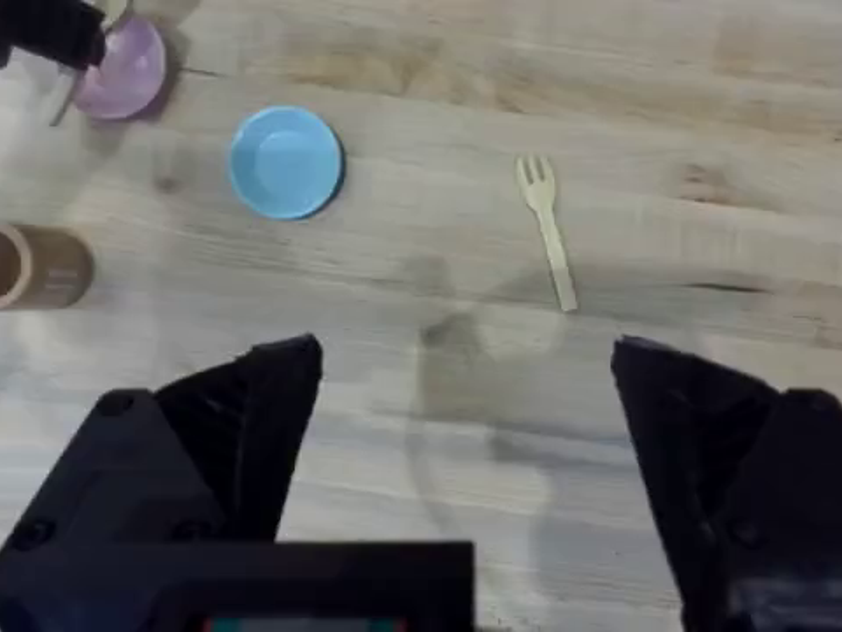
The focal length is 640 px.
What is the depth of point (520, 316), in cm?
46.2
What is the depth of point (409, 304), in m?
0.462
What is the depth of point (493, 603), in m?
0.464
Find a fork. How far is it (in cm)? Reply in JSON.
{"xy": [548, 223], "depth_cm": 45.7}
